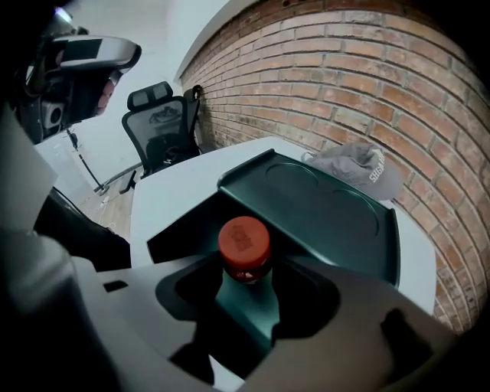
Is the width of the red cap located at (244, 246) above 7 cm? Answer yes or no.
No.

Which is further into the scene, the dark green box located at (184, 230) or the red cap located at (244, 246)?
The dark green box.

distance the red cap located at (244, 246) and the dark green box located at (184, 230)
108 mm.

